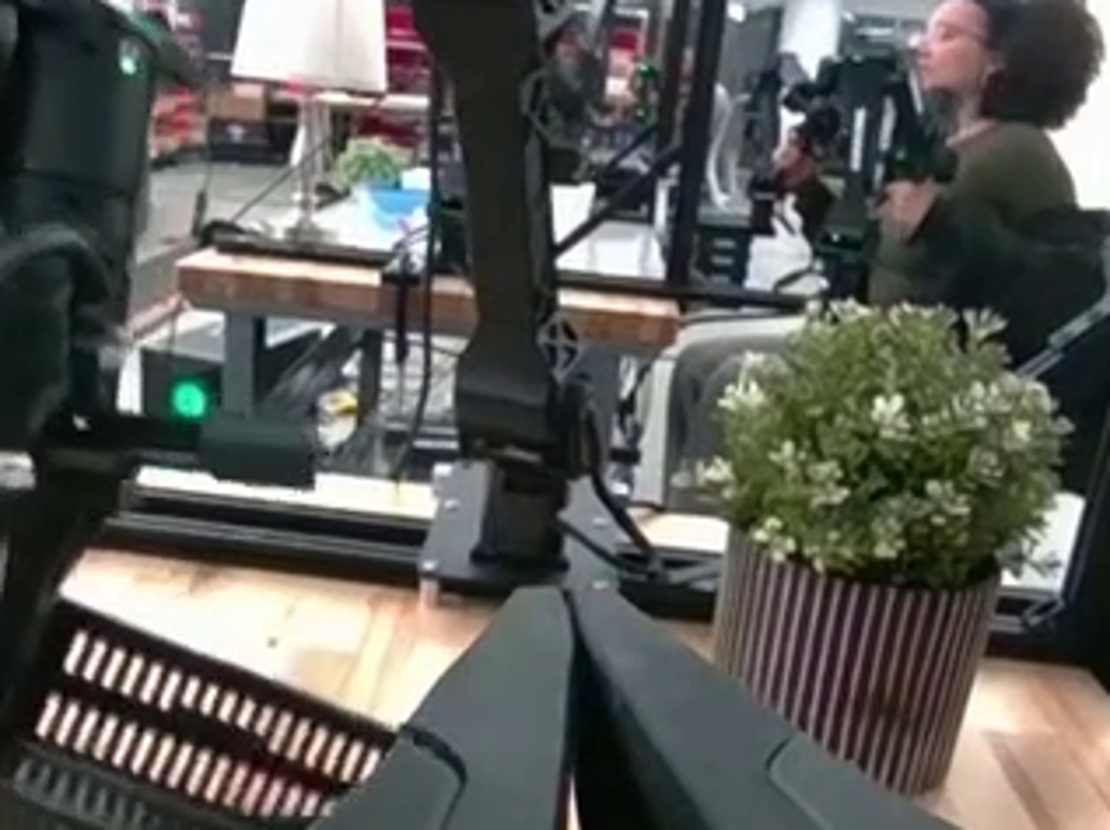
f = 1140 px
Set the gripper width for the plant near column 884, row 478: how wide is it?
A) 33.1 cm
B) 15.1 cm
B
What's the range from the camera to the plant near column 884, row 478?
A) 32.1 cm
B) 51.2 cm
B
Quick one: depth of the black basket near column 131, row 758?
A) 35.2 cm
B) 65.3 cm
A
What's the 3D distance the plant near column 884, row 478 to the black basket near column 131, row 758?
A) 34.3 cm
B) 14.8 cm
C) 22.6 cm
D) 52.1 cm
A
